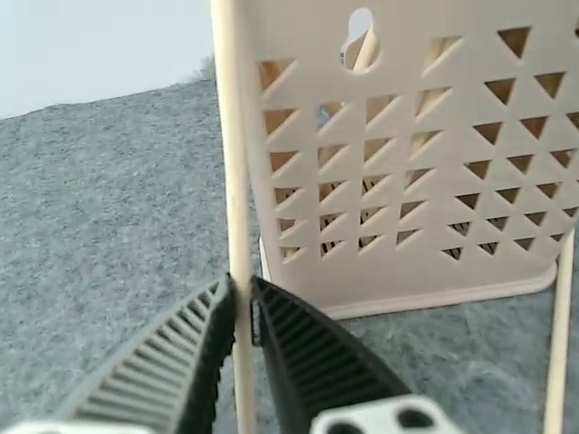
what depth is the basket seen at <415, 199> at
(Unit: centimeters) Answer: 19 cm
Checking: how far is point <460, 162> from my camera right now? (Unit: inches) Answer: 7 in
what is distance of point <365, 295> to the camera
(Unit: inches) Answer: 9 in
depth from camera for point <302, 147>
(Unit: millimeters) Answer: 164 mm
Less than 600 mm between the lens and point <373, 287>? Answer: Yes
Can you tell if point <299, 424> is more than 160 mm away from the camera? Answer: No
